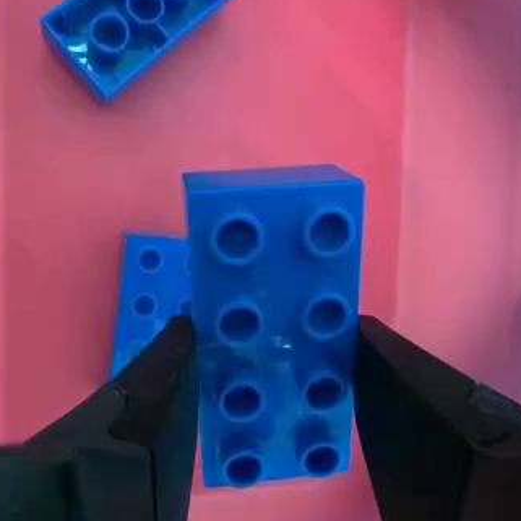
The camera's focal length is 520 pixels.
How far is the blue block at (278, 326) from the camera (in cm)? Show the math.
Actual size: about 3.1 cm
Opposite edges: (194, 331), (358, 322)
Size in pixels = sqrt((358 - 194)^2 + (331 - 322)^2) = 164 px
Depth = focal length * actual size / size in pixels = 520 * 3.1 / 164 = 9.8 cm
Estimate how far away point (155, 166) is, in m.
0.200
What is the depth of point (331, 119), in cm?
21.9
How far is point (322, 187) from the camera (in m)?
0.090
